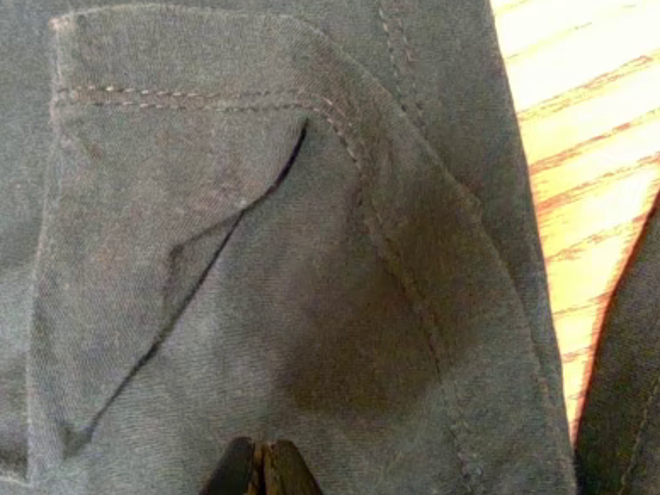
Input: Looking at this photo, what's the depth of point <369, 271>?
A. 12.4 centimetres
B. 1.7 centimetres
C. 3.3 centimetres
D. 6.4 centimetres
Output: A
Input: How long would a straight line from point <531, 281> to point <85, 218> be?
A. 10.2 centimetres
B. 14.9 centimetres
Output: A
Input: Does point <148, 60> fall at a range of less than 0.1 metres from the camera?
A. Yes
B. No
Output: B
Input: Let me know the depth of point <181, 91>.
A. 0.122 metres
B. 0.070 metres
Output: A
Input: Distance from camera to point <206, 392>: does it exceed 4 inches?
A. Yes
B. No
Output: A
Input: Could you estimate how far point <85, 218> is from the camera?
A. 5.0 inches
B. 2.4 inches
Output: A
